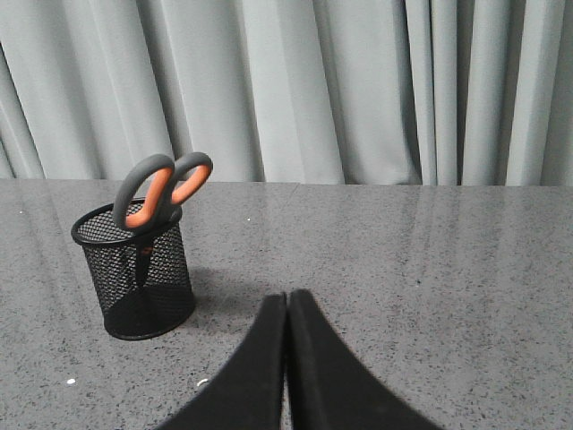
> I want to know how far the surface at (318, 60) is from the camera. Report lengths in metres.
About 0.63 m
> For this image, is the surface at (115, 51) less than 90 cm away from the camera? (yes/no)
Yes
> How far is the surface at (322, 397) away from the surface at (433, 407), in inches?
About 10 in
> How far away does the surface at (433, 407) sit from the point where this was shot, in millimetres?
About 290 mm
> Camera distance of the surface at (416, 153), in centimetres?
About 68 cm
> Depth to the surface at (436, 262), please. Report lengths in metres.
About 0.45 m
